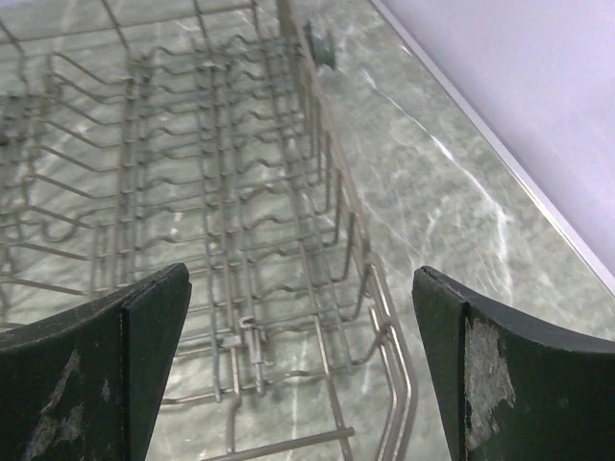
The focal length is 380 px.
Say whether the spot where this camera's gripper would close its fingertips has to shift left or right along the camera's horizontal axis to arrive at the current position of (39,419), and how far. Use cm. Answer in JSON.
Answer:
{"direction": "left", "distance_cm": 4.8}

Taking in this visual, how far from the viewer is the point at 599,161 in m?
0.29

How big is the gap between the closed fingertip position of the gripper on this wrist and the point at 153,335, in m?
0.06

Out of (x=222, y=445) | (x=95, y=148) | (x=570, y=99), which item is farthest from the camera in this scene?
(x=95, y=148)

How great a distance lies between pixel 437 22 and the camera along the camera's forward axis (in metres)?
0.41

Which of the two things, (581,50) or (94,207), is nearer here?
(581,50)

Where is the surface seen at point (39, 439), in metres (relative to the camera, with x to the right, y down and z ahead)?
(-0.051, 0.039, 0.070)

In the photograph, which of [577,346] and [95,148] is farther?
[95,148]

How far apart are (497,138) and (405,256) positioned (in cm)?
16.1

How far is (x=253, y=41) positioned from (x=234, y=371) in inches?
13.37

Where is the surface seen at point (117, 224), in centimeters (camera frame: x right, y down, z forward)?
(-15.9, -0.3, 30.3)

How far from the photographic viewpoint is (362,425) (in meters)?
0.23

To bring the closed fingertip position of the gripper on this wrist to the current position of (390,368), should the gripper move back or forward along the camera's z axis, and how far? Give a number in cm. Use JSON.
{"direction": "forward", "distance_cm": 9.9}

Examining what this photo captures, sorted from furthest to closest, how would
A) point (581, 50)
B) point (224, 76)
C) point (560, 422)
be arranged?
point (224, 76) → point (581, 50) → point (560, 422)

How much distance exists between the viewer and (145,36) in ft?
1.40

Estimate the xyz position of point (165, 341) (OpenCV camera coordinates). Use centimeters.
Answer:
(-5.0, 3.8, 12.7)

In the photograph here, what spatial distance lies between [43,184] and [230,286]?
0.658ft

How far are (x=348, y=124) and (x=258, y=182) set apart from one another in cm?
10.3

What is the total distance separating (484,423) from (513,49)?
337 millimetres

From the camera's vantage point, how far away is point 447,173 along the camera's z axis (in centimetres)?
32.4

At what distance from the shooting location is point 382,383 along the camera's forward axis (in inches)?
9.61

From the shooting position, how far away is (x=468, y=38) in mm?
373

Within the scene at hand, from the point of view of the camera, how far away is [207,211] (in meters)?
0.31

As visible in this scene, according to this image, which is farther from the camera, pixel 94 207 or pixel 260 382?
pixel 94 207

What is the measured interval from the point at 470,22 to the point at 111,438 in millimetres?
420

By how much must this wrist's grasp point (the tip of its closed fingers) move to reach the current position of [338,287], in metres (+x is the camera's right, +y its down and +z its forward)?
(0.021, 0.027, 0.127)

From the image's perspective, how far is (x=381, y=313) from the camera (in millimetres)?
264
